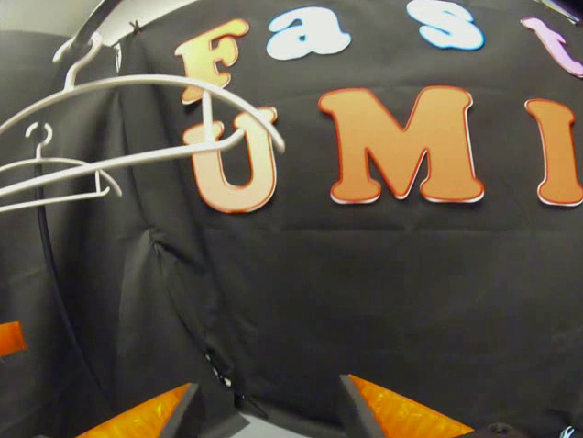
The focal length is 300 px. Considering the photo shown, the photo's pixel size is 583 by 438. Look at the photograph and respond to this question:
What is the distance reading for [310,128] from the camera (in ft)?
2.409

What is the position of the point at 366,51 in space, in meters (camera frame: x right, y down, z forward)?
(0.212, -0.520, 0.660)

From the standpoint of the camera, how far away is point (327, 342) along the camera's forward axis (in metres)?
0.748

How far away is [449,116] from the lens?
0.584m

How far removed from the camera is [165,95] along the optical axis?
38.55 inches

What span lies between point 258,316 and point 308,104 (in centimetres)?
71.0

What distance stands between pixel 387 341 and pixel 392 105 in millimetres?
667

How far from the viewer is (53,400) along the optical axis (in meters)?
0.476

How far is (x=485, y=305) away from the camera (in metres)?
0.566

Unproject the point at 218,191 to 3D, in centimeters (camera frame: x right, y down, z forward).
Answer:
(-21.7, -9.8, 86.8)

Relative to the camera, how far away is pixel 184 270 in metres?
0.979

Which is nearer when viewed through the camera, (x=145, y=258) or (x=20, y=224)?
(x=20, y=224)

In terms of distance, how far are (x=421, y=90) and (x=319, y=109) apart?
10.64 inches

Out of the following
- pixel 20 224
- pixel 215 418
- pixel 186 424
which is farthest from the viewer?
pixel 215 418

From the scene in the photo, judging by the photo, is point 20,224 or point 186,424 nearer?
point 186,424

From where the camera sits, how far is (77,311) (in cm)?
68.7

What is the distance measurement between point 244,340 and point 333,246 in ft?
1.571

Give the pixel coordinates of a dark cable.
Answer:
[57, 290]
